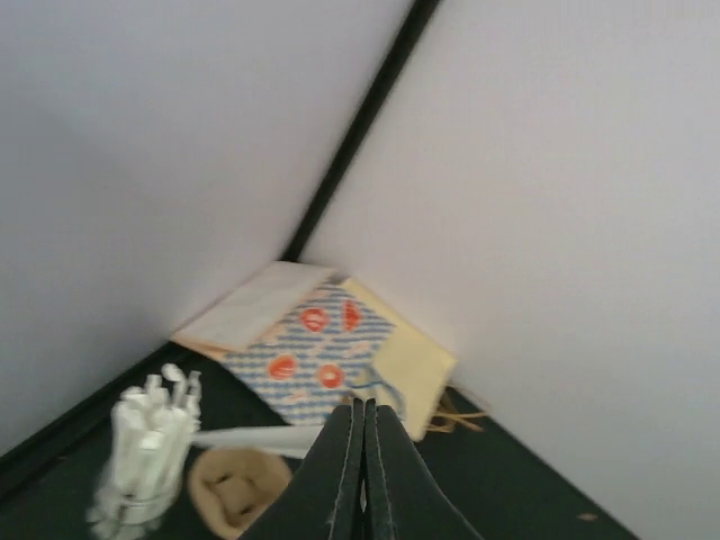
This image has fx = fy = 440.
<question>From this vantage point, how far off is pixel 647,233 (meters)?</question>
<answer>0.612 m</answer>
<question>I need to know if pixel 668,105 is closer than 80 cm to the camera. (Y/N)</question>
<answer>Y</answer>
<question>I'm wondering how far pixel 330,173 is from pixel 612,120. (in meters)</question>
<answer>0.437 m</answer>
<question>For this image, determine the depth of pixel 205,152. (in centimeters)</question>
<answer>44.1 cm</answer>
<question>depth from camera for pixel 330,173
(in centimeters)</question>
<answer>77.9 cm</answer>
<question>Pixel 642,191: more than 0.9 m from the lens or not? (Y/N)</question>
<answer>N</answer>
